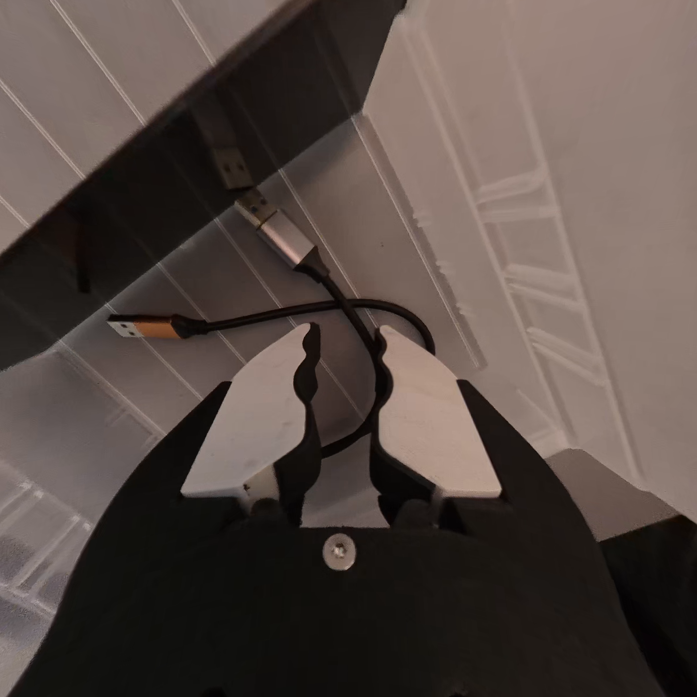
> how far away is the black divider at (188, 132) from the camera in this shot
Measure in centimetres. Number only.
6.8
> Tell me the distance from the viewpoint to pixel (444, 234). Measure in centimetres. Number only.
11.5
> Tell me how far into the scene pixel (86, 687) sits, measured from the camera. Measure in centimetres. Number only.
3.7
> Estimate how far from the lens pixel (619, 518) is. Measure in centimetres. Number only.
20.8
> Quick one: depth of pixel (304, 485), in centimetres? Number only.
7.4
